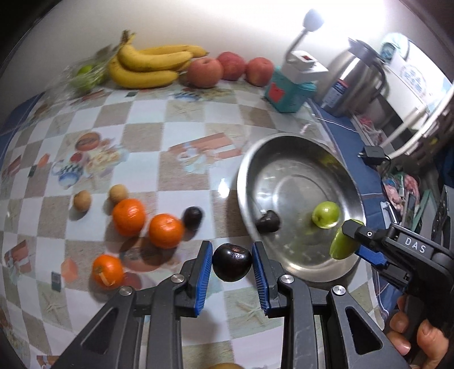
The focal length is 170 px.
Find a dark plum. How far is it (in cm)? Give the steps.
Location: (268, 221)
Edges: (262, 215), (274, 232)
Size in the image = sqrt((274 - 262)^2 + (232 - 215)^2) = 21 px
Real size: about 2.5 cm
Depth = focal length * real size / size in the image = 170 * 2.5 / 21 = 20.2 cm
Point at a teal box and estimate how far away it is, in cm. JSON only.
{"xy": [287, 94], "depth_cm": 29.0}
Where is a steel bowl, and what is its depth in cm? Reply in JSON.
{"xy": [247, 161], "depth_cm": 21.1}
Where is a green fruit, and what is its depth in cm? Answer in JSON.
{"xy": [342, 245], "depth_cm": 16.6}
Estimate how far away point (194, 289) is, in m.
0.074
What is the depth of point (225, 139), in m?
0.259
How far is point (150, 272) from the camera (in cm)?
16.3
